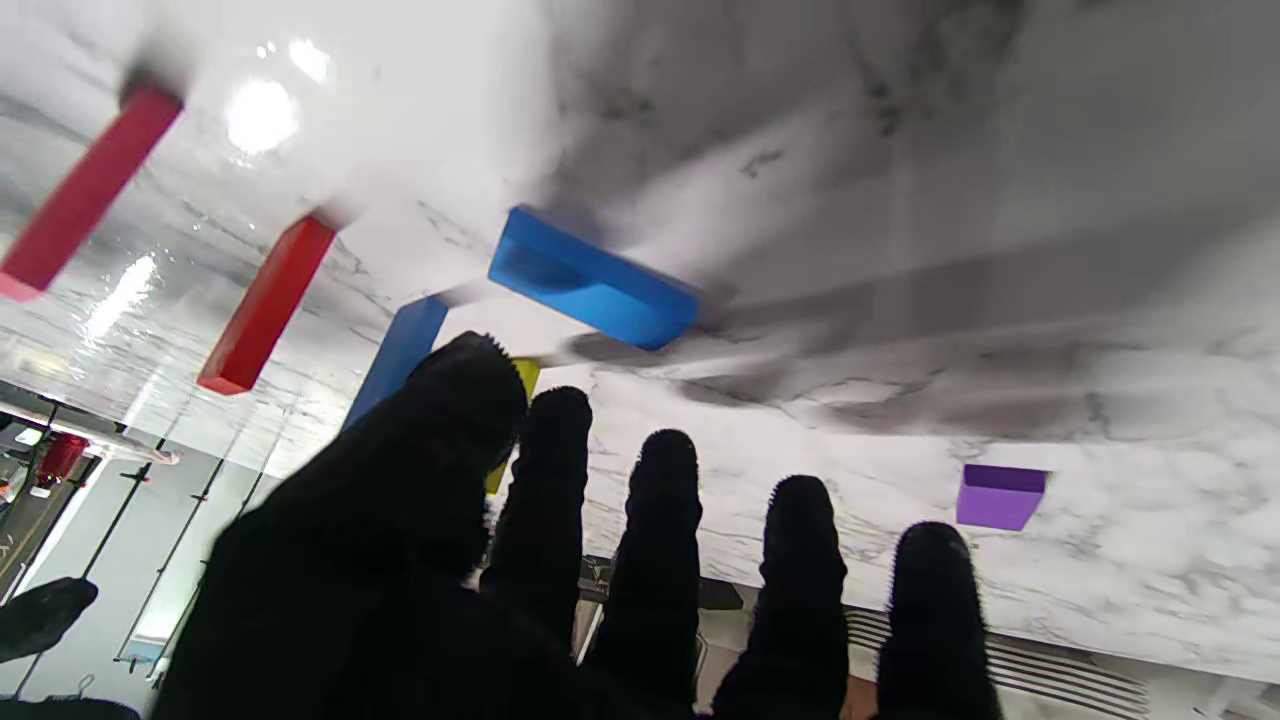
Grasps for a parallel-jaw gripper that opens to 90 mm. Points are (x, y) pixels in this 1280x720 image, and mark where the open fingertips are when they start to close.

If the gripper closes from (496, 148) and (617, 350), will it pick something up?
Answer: No

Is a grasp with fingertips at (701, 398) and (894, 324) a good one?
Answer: No

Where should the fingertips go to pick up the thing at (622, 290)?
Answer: [[567, 319], [631, 234]]

